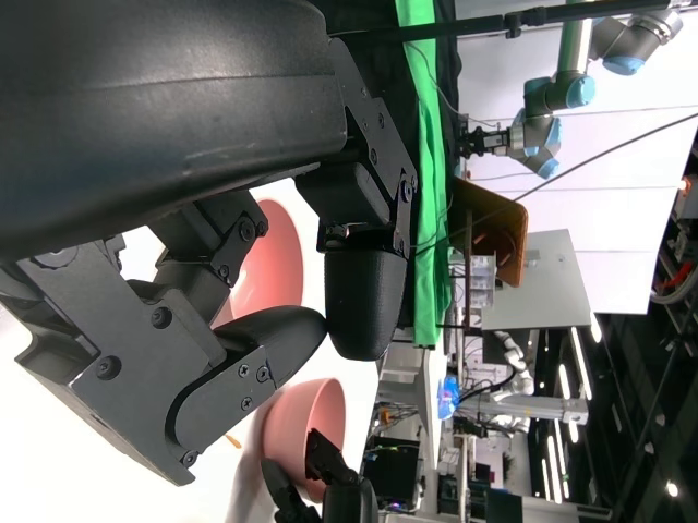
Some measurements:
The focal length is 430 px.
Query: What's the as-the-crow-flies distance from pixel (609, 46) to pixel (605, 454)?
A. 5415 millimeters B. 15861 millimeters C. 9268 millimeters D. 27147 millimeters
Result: A. 5415 millimeters
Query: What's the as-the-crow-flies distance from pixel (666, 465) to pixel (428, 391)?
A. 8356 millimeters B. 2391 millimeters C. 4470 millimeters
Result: C. 4470 millimeters
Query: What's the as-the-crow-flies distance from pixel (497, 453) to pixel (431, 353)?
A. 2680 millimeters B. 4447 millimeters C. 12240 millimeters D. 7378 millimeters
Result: B. 4447 millimeters
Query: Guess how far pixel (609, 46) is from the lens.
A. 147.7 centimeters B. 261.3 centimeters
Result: A. 147.7 centimeters
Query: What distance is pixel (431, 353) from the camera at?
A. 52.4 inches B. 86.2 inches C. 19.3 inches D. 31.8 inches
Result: A. 52.4 inches
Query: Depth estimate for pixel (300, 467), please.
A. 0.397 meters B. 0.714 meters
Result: A. 0.397 meters
